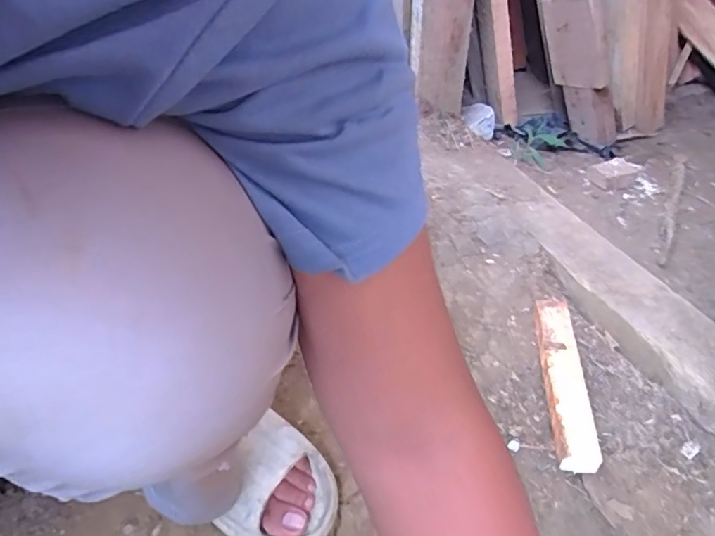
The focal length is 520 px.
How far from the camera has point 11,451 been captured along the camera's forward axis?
0.174 metres

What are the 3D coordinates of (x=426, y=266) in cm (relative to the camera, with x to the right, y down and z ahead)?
(4.2, -0.1, 30.5)

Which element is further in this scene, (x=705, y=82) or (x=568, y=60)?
(x=705, y=82)

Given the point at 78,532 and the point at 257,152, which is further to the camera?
the point at 78,532

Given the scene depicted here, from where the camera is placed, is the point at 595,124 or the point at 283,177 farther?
the point at 595,124

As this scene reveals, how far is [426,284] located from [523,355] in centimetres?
50.5

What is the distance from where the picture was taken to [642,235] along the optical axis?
1.057 m

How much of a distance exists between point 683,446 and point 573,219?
1.454ft

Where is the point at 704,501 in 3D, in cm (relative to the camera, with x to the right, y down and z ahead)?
(40.0, 27.0, 56.5)

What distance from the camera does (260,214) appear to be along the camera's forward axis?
21.6 cm

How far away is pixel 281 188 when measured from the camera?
0.211 metres

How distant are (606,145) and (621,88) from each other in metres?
0.224

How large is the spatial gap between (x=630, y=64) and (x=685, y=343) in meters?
1.034

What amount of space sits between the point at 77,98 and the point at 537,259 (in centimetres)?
79.6

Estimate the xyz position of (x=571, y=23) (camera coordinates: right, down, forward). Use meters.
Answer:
(0.506, -0.578, 1.185)

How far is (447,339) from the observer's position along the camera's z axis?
311mm

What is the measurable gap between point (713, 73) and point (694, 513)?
69.65 inches

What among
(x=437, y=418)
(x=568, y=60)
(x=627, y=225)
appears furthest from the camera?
(x=568, y=60)

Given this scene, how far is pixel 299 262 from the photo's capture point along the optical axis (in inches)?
8.80

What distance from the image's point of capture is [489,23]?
1279 mm

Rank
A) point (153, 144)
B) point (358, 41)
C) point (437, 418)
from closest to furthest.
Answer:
point (153, 144) < point (358, 41) < point (437, 418)

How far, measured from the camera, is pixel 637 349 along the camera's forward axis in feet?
2.336

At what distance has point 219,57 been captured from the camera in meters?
0.170
